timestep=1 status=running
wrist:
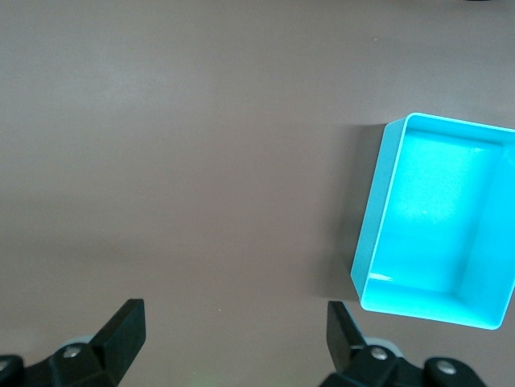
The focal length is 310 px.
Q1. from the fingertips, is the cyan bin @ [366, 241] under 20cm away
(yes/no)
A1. no

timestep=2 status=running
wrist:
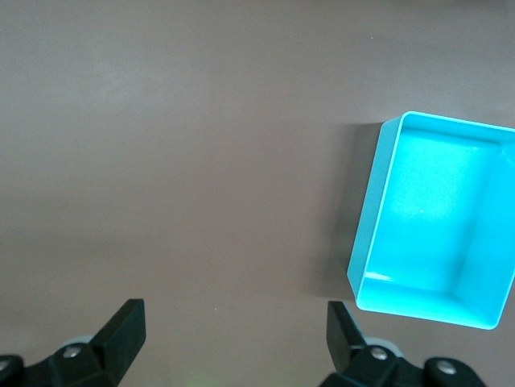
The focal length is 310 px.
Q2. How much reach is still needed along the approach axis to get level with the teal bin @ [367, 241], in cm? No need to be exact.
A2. 33cm

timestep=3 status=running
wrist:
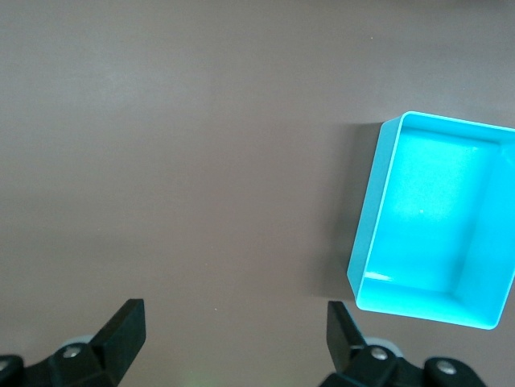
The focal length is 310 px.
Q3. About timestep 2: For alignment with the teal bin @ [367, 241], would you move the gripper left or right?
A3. right

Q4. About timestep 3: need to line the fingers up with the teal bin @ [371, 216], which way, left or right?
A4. right

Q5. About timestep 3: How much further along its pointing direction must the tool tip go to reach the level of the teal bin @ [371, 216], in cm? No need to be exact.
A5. 33cm

